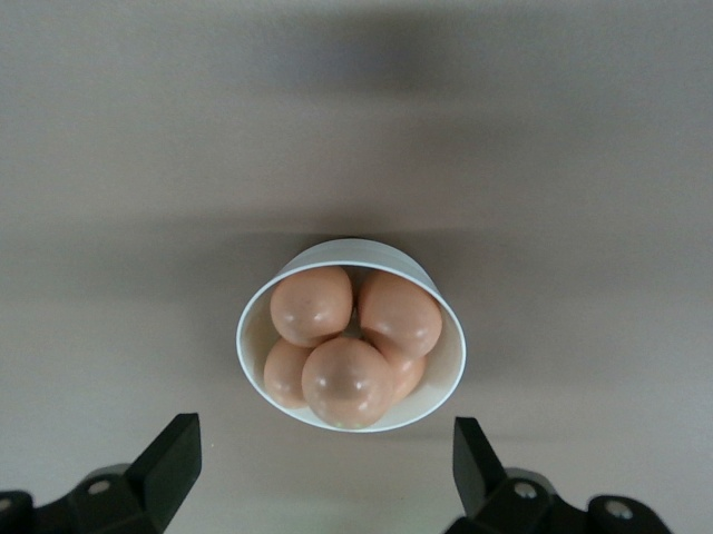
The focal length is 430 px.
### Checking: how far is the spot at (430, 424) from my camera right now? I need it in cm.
It's 31.5 cm away.

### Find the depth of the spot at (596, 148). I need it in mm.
Depth: 204 mm.

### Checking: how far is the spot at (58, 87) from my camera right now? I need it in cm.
Its depth is about 20.2 cm.

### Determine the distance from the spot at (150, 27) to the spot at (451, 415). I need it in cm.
They're about 29.1 cm apart.

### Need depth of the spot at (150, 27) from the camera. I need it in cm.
I'd estimate 18.7 cm.

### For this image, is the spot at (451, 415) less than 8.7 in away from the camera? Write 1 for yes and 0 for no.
0

